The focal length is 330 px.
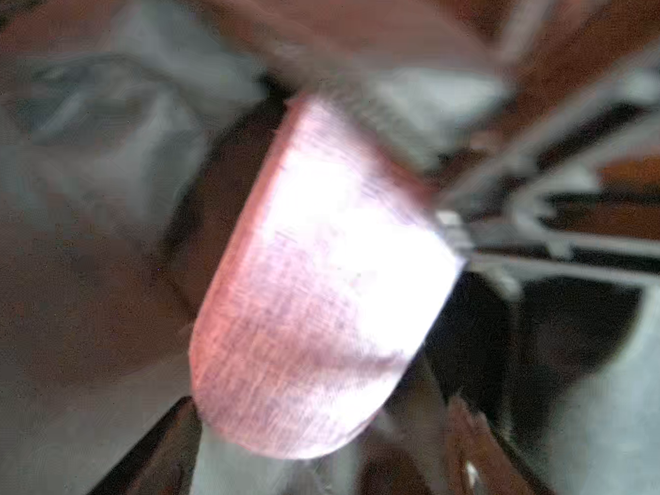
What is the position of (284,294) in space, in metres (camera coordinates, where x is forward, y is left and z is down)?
(0.081, 0.011, 0.011)

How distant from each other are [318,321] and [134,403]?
0.249 ft

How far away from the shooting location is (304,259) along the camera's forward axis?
8.0cm

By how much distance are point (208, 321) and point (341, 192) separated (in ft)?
0.148

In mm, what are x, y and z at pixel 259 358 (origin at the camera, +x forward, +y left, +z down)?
(85, 18, 26)

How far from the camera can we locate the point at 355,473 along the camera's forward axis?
13.5cm

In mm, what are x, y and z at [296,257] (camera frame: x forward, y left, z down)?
(79, 8, 2)

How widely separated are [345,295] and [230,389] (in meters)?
0.038

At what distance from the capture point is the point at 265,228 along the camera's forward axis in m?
0.077

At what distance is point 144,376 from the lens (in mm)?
111

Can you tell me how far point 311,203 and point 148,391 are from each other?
87mm

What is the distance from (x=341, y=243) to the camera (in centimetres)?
8.0

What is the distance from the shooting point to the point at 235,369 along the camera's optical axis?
8.5cm

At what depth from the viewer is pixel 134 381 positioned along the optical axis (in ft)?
0.362

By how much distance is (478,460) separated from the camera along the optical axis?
0.084m

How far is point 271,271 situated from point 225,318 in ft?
0.054

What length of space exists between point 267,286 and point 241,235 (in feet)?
0.043

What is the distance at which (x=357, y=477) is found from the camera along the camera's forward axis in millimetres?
135
